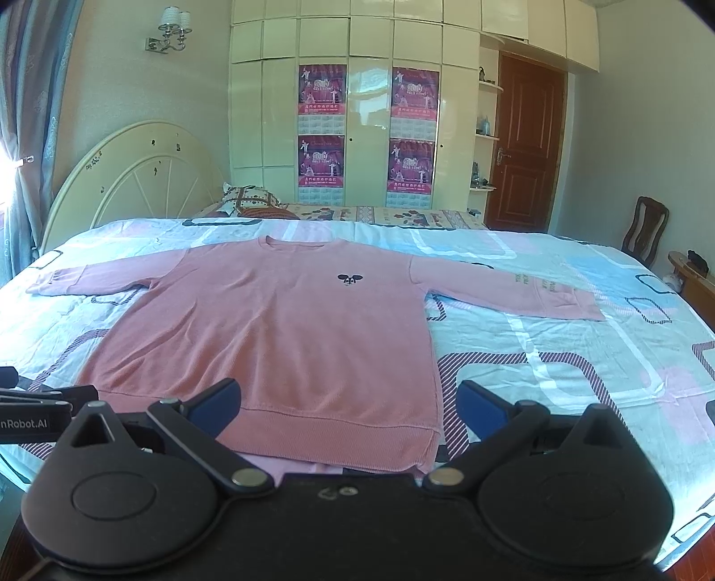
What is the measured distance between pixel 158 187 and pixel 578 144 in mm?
3805

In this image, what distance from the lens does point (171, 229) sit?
861mm

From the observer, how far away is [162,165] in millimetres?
1534

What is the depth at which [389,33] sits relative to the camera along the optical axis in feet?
6.65

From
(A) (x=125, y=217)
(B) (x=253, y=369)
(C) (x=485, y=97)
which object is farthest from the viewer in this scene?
(C) (x=485, y=97)

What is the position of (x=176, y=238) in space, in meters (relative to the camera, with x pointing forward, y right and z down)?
(0.797, -0.473, -0.180)

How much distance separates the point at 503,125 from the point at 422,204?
1334mm

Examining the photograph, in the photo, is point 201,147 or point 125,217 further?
point 201,147

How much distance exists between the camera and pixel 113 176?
1.14 meters

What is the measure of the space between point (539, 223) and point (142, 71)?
12.851 ft

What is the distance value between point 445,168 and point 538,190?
1.35 metres

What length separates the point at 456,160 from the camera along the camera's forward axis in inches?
102.33

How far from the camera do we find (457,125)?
96.00 inches

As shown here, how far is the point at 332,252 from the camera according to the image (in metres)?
0.71

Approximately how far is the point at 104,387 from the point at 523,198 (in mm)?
3818

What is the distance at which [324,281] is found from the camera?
59.8cm

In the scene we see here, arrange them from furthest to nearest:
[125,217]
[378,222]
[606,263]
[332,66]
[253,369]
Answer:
[332,66] > [378,222] > [125,217] > [606,263] > [253,369]

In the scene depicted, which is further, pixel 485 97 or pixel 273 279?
pixel 485 97

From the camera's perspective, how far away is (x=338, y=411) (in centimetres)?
33.8

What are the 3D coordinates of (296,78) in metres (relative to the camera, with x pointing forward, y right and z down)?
(2.243, -0.451, -1.858)

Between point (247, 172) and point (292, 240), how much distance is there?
2260mm

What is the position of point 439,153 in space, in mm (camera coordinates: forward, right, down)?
(2568, 749, -1301)

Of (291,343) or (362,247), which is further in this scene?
(362,247)
